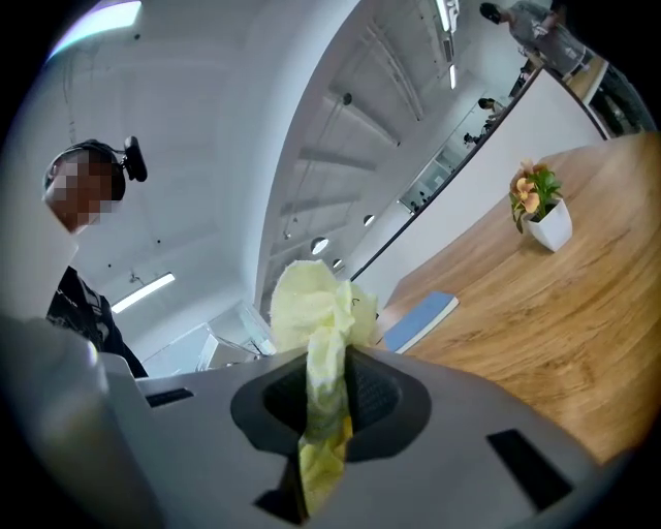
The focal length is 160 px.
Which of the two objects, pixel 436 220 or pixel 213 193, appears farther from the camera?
pixel 213 193

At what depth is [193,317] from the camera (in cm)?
273.9

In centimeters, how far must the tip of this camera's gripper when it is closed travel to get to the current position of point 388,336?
39.8

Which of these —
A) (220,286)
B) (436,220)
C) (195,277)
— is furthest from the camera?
(220,286)

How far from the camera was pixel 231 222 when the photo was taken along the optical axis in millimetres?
2417

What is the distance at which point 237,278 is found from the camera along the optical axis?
340.2 centimetres

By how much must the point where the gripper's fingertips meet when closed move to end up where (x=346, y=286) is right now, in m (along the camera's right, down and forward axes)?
(0.016, -0.040, 0.004)

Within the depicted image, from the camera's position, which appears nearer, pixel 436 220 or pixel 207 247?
pixel 436 220

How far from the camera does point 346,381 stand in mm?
88

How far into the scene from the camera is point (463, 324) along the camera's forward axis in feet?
0.783

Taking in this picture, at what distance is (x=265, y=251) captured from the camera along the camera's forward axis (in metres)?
2.321

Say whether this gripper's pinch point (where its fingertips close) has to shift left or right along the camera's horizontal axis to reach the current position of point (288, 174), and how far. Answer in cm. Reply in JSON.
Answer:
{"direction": "left", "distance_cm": 46.4}

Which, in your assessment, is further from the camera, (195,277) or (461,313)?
(195,277)

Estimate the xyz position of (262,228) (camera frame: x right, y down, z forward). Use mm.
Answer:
(-914, -507, 1885)

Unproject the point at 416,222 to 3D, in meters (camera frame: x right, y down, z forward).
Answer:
(0.451, -0.247, 0.773)

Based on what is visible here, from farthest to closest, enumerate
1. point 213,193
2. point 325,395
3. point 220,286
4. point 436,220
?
point 220,286 → point 213,193 → point 436,220 → point 325,395

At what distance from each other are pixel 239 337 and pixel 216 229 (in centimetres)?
276.8

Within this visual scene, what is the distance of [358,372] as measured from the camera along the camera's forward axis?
0.261ft

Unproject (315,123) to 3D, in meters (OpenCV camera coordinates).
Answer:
(-0.346, -2.766, 2.348)

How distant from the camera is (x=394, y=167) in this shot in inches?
187.05

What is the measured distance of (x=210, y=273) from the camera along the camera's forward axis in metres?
2.942

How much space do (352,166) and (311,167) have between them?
5.211ft

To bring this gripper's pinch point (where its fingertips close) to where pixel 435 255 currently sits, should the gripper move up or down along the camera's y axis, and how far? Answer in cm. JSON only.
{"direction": "up", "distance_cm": 11.9}

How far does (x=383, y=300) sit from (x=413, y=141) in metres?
5.690

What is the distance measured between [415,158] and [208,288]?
23.150 ft

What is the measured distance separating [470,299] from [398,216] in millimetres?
6247

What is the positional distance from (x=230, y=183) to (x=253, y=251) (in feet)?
3.606
